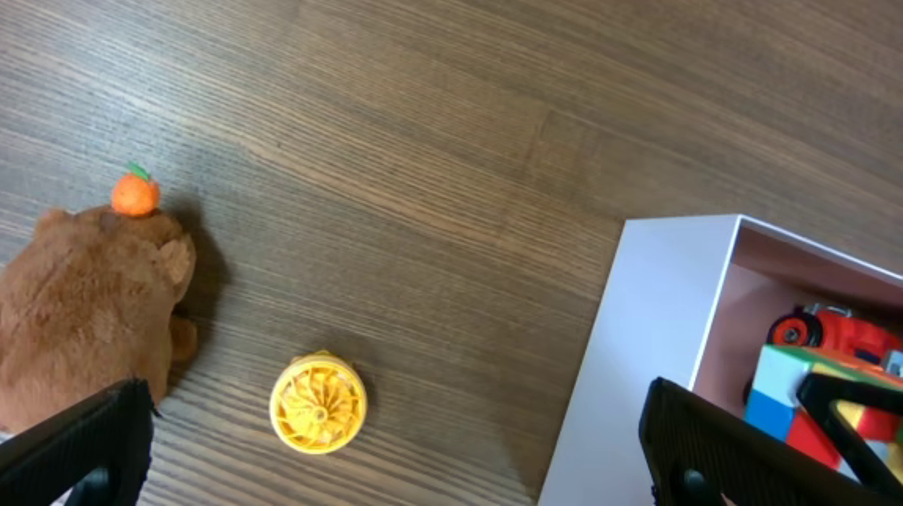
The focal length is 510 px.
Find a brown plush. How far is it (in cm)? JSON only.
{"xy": [73, 327], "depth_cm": 20.1}
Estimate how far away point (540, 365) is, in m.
0.316
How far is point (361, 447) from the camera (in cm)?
29.8
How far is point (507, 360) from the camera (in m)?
0.313
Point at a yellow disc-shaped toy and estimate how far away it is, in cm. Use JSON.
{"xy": [316, 398], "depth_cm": 26.9}
